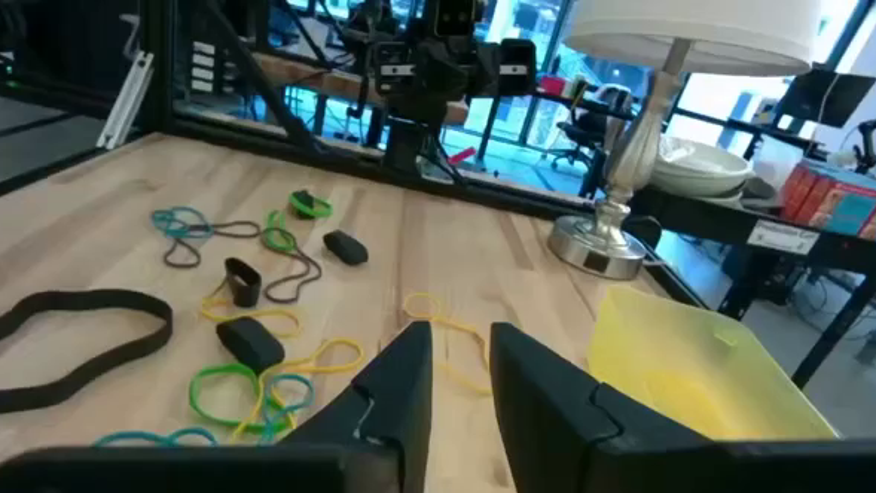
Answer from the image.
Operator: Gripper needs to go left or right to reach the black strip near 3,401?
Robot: left
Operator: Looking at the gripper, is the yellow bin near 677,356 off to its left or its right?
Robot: right
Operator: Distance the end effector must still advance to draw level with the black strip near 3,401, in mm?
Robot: roughly 116 millimeters
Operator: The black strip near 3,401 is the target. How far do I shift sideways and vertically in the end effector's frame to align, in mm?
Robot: 234 millimeters left / 100 millimeters down
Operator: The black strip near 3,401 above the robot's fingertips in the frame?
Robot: no
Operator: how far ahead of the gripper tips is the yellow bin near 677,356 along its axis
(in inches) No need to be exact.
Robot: roughly 11 inches
